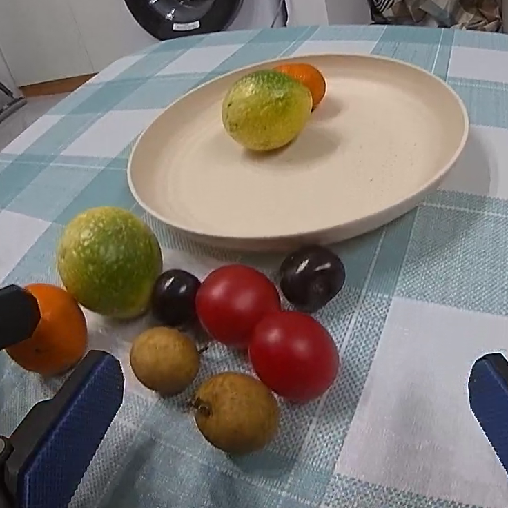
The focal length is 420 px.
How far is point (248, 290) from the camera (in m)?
0.149
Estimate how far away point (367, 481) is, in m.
0.119
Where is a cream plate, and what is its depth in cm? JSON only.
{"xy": [384, 136], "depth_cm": 24.5}
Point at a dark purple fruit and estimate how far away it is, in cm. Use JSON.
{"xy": [311, 276], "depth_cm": 15.9}
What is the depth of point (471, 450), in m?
0.119
